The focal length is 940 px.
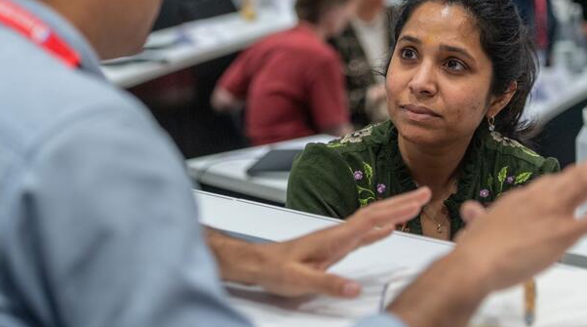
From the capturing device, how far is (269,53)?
3.76m

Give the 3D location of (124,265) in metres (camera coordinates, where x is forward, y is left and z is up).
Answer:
(0.62, 0.11, -0.07)

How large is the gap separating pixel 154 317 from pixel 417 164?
3.86 ft

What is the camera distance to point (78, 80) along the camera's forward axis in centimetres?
67

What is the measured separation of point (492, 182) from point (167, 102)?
3.04 m

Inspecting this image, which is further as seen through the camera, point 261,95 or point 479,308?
point 261,95

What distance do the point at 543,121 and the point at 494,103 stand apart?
173 cm

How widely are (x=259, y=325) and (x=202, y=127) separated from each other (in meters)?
3.97

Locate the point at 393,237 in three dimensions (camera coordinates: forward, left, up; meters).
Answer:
(1.18, -0.13, -0.09)

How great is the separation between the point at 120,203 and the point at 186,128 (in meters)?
4.24

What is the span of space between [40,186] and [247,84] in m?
3.40

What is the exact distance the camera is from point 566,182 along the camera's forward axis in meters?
0.80

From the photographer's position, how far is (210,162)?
9.36 ft

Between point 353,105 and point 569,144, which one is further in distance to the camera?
point 353,105

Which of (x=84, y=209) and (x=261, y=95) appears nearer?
(x=84, y=209)

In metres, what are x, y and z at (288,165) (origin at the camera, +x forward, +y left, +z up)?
(2.60, 0.01, -0.01)

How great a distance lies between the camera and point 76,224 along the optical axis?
2.00ft

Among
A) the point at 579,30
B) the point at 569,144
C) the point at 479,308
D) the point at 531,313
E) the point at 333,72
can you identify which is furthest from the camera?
the point at 579,30

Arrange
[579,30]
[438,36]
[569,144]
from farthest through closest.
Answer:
[579,30], [569,144], [438,36]

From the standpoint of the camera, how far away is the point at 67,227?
609 millimetres

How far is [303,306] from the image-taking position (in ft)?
3.32

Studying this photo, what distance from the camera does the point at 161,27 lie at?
516 centimetres

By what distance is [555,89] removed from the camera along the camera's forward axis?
12.4 ft
